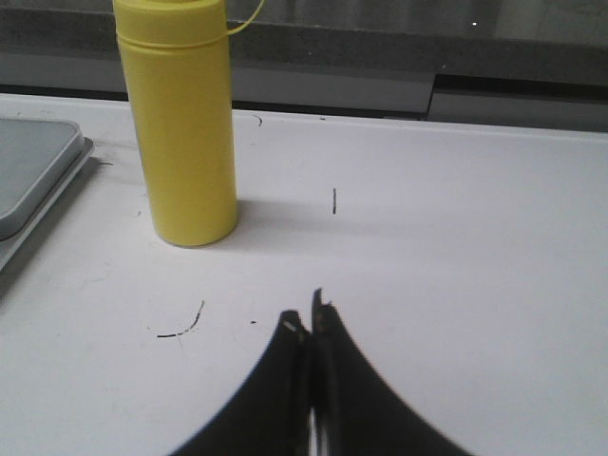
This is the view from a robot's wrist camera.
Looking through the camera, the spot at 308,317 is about 0.105 m away.
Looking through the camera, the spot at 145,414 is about 0.237 m away.
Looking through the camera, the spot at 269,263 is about 0.329 m away.
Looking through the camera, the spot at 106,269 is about 0.317 m away.
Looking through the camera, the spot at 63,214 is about 0.361 m away.
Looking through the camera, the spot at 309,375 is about 0.094 m away.
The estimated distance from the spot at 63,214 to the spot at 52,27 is 0.232 m.
